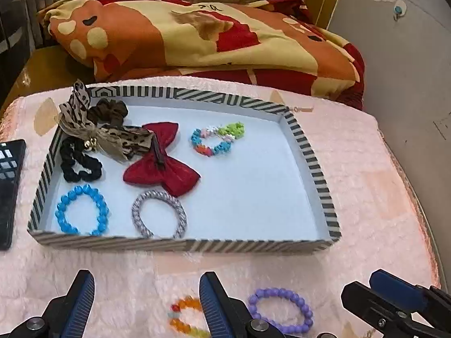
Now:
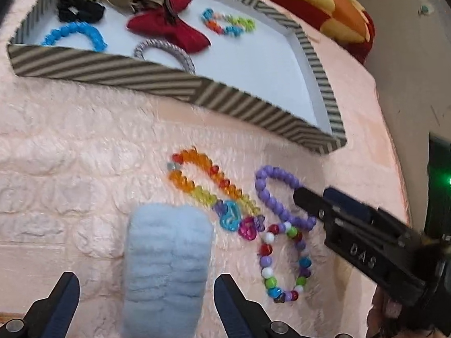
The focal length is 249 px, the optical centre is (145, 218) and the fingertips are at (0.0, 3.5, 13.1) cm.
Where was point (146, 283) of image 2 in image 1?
out of view
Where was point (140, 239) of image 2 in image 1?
out of view
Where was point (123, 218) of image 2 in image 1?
out of view
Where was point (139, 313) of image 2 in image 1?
out of view
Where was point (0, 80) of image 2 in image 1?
[29, 249]
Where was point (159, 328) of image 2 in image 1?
out of view
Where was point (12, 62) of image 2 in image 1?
[35, 238]
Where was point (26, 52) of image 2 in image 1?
[45, 235]
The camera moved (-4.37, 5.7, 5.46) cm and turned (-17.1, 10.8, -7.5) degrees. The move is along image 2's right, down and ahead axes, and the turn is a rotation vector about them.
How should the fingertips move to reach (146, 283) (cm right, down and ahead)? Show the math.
In image 1: out of view, so can't triangulate
Estimated depth ≈ 12.7 cm
Right of the camera = (x − centre x) × depth / focal length = (146 − 145) × 12.7 / 249 = 0.1 cm
Down from the camera = (y − centre y) × depth / focal length = (283 − 218) × 12.7 / 249 = 3.3 cm
Offset = (right, down, depth) − fingertips = (0.1, 3.3, 12.7) − (0.0, 3.5, 13.1) = (0.1, -0.2, -0.4) cm
Between the fingers? yes
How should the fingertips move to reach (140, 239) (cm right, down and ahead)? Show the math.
In image 1: out of view, so can't triangulate
Estimated depth ≈ 12.8 cm
Right of the camera = (x − centre x) × depth / focal length = (140 − 145) × 12.8 / 249 = -0.3 cm
Down from the camera = (y − centre y) × depth / focal length = (239 − 218) × 12.8 / 249 = 1.1 cm
Offset = (right, down, depth) − fingertips = (-0.3, 1.1, 12.8) − (0.0, 3.5, 13.1) = (-0.3, -2.4, -0.3) cm
Between the fingers? no
